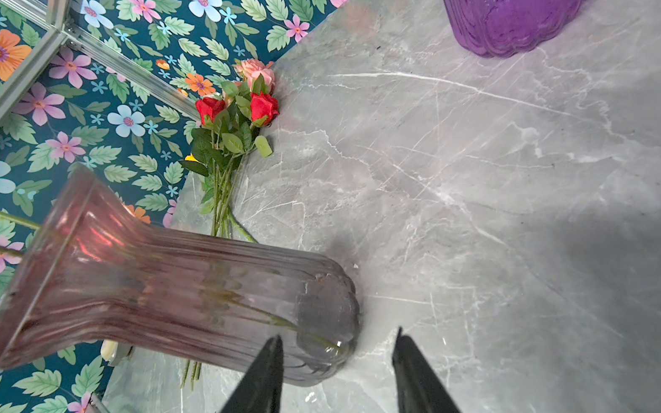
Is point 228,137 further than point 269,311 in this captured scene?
Yes

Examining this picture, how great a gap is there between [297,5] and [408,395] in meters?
0.650

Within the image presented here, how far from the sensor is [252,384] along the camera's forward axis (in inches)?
2.86

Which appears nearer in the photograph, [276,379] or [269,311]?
[276,379]

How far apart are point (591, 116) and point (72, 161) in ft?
3.088

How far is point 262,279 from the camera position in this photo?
20.0cm

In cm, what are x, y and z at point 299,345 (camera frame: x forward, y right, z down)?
(20.6, -2.2, 9.2)

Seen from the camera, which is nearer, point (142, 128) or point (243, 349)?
point (243, 349)

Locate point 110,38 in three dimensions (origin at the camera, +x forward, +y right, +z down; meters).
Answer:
(0.684, -0.551, -0.393)

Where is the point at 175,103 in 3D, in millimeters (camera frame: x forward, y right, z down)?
(838, -468, -291)

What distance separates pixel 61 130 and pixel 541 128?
92.7cm

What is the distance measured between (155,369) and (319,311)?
44.3 cm

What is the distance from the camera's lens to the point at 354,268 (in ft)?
0.903

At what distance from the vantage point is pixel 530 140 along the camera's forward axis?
0.676 feet

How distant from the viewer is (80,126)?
690mm

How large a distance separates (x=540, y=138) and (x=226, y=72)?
74.4cm

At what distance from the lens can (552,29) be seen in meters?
0.212

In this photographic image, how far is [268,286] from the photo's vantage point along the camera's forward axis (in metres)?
0.200

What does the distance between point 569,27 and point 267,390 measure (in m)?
0.301

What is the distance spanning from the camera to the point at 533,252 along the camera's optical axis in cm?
18.2

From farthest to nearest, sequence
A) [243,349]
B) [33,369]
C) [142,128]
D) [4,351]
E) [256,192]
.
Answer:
1. [142,128]
2. [33,369]
3. [256,192]
4. [243,349]
5. [4,351]

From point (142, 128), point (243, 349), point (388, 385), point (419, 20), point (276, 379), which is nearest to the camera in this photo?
point (276, 379)

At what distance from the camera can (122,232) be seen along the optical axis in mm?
146
